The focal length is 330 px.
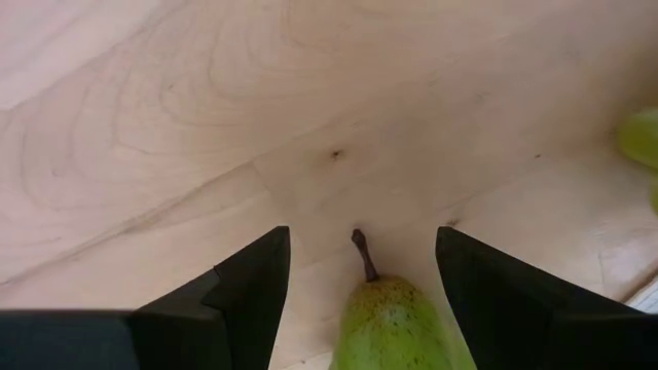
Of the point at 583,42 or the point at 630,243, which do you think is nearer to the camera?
the point at 583,42

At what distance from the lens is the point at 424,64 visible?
0.309 ft

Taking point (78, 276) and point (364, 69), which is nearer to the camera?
point (364, 69)

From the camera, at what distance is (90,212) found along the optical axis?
0.111 metres

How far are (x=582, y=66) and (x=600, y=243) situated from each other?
0.068m

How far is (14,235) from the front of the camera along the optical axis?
0.114m

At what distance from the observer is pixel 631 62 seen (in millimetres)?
95

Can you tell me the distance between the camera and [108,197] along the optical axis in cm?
10.9

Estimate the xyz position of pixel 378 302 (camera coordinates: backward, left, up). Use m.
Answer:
(-0.110, -0.016, -0.038)

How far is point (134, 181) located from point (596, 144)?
150 mm

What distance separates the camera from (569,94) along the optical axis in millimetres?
99

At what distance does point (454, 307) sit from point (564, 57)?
0.257 feet

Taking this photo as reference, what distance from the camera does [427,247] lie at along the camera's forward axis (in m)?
0.121

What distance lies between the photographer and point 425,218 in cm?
11.6

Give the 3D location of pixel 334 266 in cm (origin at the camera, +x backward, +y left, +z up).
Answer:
(-12.4, -0.1, -2.9)

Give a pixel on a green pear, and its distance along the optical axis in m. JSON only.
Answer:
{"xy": [390, 324], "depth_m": 0.105}

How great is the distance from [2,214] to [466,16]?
0.158m
